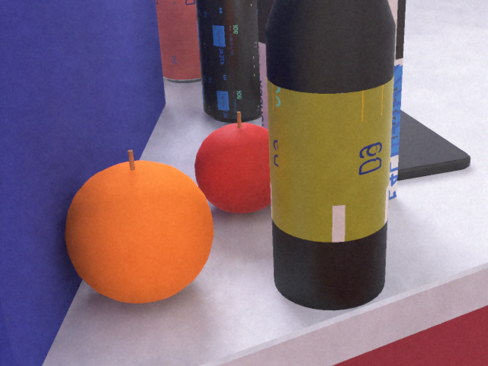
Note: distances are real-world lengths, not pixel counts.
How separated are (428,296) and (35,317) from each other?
0.201 m

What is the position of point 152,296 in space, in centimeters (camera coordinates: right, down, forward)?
(-4.6, 5.6, 35.2)

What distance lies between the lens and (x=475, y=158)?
1.709 feet

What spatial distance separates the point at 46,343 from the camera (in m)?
0.338

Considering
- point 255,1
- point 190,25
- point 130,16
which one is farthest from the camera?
point 190,25

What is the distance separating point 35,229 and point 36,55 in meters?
0.082

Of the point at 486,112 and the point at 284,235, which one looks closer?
the point at 284,235

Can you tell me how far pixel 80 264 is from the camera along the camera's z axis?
1.142ft

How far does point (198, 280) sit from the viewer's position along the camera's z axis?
1.282 feet

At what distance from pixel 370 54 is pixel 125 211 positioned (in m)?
0.134

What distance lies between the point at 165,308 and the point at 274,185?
8.6cm

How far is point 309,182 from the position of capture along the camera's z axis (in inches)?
13.07

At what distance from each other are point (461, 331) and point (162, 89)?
1075 mm

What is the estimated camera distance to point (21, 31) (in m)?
0.315

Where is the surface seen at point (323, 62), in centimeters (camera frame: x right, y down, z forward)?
(3.4, -5.2, 30.6)

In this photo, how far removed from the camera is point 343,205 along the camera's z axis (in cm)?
33.5

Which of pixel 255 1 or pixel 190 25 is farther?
pixel 190 25

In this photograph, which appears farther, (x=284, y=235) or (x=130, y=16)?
(x=130, y=16)

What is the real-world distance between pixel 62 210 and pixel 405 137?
11.22 inches

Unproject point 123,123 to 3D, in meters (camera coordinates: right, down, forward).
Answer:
(-0.085, -0.042, 0.502)

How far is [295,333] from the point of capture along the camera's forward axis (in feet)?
1.134

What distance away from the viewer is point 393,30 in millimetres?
316

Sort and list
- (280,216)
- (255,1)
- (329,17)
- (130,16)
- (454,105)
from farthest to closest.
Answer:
(454,105) → (255,1) → (130,16) → (280,216) → (329,17)
